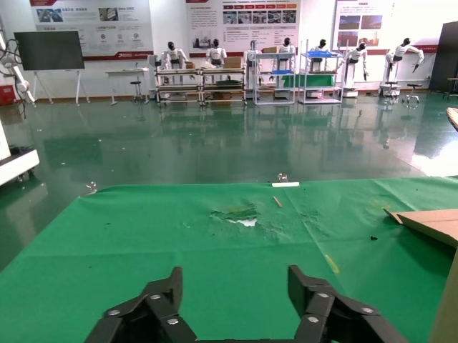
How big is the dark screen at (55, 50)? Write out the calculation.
Actual size ≈ 108.8 cm
Opposite edges: (19, 51), (81, 50)
Apparent size = √((81 - 19)² + (51 - 50)²) = 62 px
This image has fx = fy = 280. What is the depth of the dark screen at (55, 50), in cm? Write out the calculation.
Distance from the camera = focal length · actual size / apparent size = 280 · 108.8 / 62 = 491.4 cm
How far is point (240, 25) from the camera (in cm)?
532.5
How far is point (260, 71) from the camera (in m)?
5.180
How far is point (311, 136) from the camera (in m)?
3.397
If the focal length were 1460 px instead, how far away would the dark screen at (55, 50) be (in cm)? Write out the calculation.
Distance from the camera = focal length · actual size / apparent size = 1460 · 108.8 / 62 = 2562.1 cm
